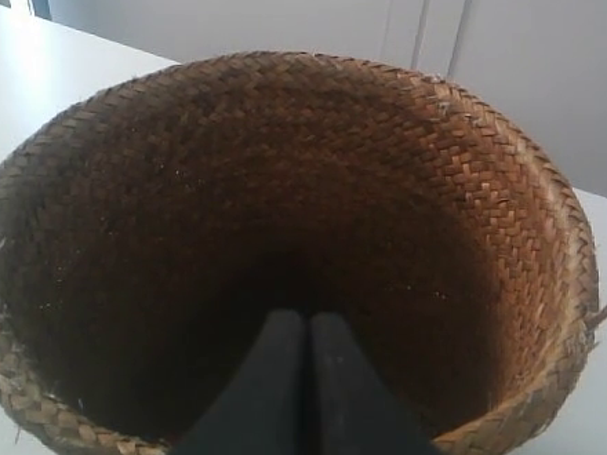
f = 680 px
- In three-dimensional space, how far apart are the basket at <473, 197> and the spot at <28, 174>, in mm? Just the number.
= 224
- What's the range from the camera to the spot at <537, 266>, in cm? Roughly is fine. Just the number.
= 31
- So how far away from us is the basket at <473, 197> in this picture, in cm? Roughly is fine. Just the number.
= 37
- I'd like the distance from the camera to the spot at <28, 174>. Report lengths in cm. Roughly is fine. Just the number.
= 31
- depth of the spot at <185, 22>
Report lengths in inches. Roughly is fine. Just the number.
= 59
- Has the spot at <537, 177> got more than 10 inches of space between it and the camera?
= Yes
